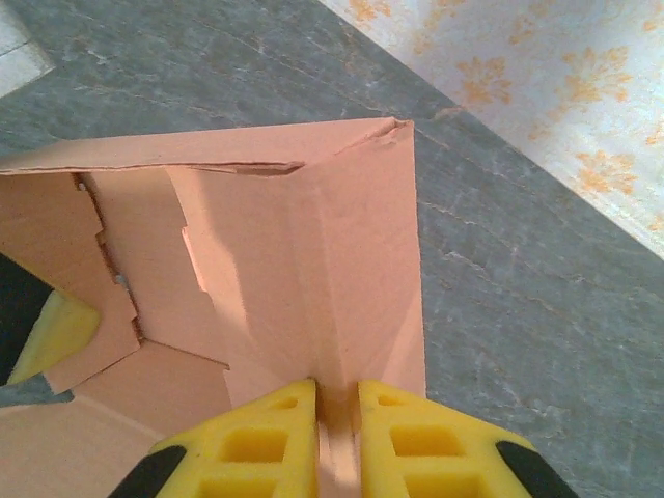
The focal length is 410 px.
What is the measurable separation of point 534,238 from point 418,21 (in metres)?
0.23

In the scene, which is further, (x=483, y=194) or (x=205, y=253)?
(x=483, y=194)

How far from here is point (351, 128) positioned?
0.10 m

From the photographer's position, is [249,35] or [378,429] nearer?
[378,429]

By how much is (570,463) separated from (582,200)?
246 millimetres

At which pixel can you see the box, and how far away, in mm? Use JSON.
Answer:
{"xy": [312, 239], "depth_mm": 78}

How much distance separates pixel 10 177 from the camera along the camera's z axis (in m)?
0.14

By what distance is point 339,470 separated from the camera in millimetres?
100

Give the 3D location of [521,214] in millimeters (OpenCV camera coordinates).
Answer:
(175, -30, 381)

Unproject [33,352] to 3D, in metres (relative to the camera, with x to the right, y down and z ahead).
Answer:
(-0.109, 0.039, 0.145)

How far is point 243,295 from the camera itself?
0.10 m

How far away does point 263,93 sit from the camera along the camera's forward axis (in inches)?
14.35

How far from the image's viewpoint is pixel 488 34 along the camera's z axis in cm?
35.5

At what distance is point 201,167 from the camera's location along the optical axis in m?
0.09

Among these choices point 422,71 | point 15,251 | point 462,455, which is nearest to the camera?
point 462,455

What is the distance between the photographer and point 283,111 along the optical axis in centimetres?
36.2

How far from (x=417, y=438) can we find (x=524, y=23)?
14.45 inches

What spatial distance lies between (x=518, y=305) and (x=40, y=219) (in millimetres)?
332
